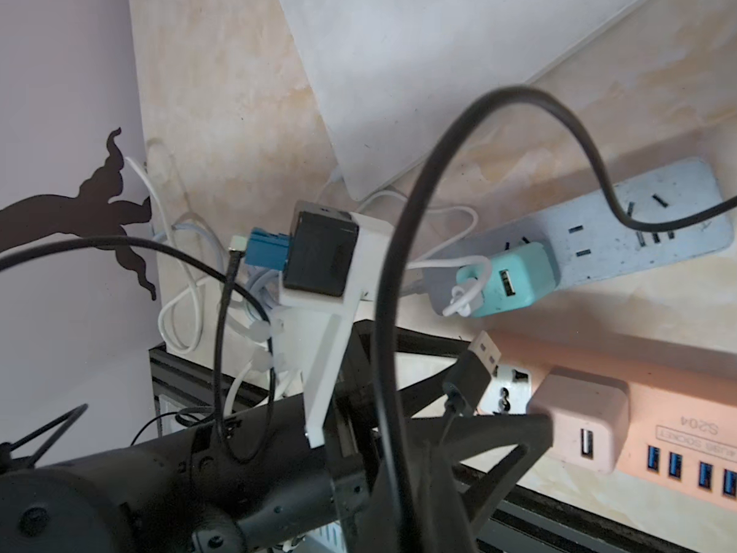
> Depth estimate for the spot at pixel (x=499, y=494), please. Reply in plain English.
Roughly 19.6 cm.
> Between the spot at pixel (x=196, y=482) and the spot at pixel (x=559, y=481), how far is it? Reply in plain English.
About 22.6 cm, straight-line.
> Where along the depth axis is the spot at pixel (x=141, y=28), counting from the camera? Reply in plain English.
I'd say 60.8 cm.
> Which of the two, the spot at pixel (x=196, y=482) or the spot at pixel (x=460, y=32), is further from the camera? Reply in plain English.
My answer is the spot at pixel (x=460, y=32).
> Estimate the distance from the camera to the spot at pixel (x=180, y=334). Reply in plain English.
Estimated at 62.9 cm.
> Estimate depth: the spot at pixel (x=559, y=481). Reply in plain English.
The depth is 27.7 cm.
